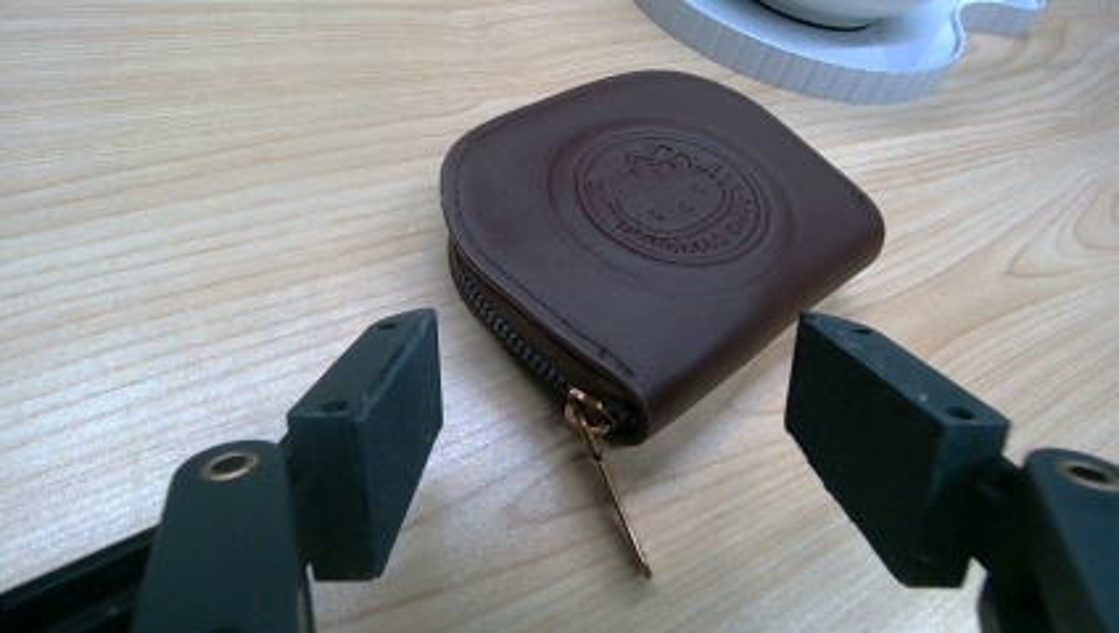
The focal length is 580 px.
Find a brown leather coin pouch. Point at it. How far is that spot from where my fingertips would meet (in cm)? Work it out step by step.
Where the fingertips would meet: at (608, 354), depth ≈ 11.4 cm
Brown leather coin pouch: at (658, 225), depth ≈ 13.5 cm
Ahead = object depth - fingertip depth = 13.5 - 11.4 = 2.1 cm
Right of the fingertips ≈ 1.4 cm
Down from the fingertips ≈ -2.9 cm
Total distance = √(ahead² + right² + down²) = √(2.1² + 1.4² + (-2.9)²) = 3.8 cm
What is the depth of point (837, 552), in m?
0.125
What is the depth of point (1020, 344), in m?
0.174
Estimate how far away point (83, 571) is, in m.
0.056
